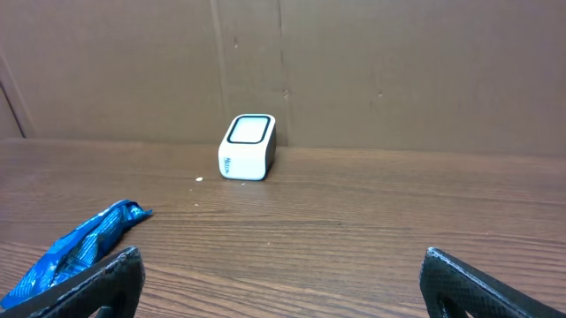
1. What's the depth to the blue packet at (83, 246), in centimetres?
34.3
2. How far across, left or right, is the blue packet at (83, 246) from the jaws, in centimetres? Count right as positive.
-23.9
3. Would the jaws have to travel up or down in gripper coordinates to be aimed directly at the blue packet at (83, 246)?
down
